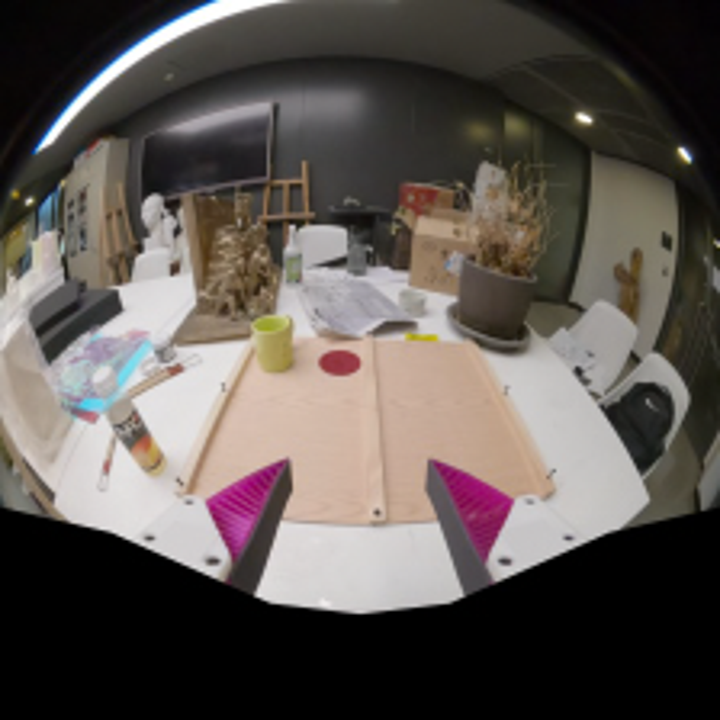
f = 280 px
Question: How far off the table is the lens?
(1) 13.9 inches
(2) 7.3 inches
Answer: (1)

